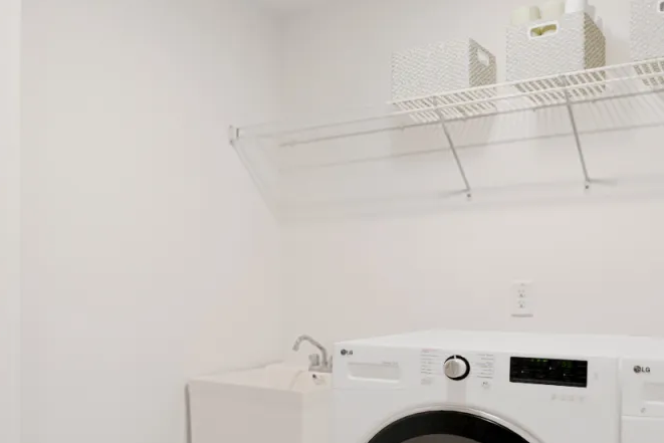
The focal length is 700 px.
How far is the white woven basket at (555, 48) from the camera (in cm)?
190.2
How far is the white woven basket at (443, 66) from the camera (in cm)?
206.1
